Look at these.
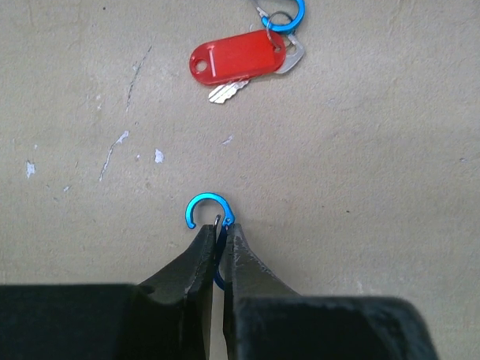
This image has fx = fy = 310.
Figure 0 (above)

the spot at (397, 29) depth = 15.2 centimeters
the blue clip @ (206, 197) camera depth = 15.4 centimeters
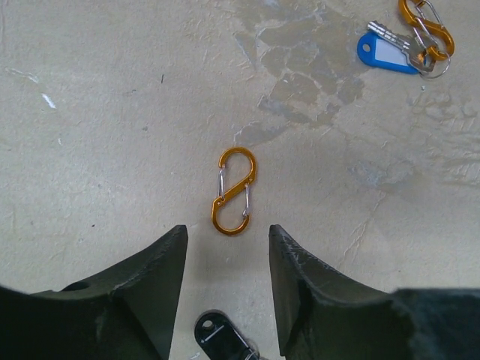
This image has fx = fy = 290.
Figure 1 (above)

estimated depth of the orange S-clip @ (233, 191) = 17.4 centimeters
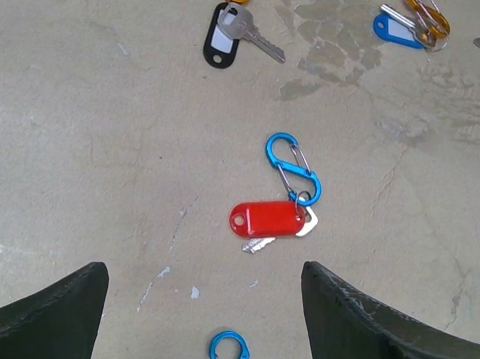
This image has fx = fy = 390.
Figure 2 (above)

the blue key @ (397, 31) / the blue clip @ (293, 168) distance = 14.7 centimeters
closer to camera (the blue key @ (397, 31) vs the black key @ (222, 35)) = the black key
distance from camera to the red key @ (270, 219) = 24.4 centimeters
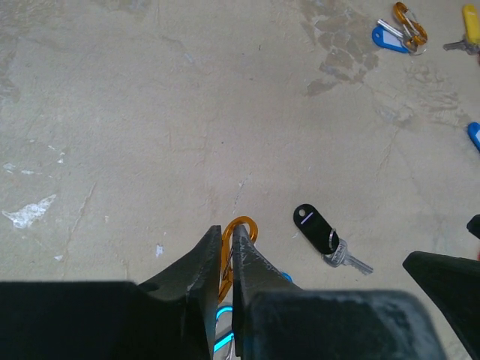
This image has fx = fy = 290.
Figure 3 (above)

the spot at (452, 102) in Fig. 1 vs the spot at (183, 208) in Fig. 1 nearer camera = the spot at (183, 208) in Fig. 1
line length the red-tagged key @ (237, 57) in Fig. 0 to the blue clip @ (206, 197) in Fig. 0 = 7.1 centimeters
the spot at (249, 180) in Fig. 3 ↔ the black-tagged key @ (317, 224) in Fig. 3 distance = 6.8 centimeters
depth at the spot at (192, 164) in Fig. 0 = 15.9 centimeters
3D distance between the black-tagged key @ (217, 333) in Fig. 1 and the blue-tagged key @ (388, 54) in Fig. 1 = 20.4 centimeters
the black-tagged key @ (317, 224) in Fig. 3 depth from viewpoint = 24.5 centimeters
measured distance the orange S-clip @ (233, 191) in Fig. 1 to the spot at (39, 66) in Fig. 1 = 12.8 centimeters
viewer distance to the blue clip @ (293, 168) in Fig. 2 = 25.5 centimeters
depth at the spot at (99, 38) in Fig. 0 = 16.1 centimeters
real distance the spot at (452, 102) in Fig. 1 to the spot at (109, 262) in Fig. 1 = 24.2 centimeters
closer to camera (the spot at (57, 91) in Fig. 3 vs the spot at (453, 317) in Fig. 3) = the spot at (453, 317) in Fig. 3
